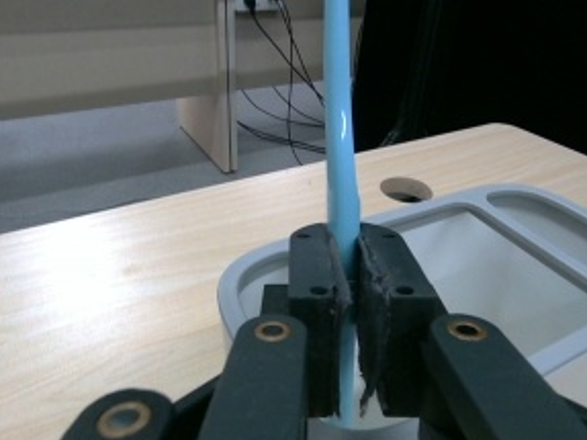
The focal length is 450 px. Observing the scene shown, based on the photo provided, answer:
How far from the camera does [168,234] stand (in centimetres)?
34.8

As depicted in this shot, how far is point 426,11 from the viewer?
1203 mm

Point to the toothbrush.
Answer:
[340, 107]

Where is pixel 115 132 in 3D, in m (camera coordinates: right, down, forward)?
(-0.846, -0.418, 2.148)

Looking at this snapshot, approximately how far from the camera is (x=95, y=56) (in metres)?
1.379

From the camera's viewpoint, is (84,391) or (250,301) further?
(84,391)

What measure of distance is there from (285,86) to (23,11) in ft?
3.642

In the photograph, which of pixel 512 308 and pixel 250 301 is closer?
pixel 250 301

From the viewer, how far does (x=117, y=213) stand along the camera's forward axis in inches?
14.51

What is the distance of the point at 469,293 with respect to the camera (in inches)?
7.77

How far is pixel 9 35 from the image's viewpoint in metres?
1.258

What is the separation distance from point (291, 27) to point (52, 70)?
2.506 ft

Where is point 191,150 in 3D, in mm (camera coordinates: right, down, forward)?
(-459, -312, 2024)

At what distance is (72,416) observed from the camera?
215mm

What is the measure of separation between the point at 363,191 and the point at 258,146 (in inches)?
64.02

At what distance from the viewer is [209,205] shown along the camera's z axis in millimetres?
387

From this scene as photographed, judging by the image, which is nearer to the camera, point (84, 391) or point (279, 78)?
point (84, 391)

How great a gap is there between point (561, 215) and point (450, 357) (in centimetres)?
14.4
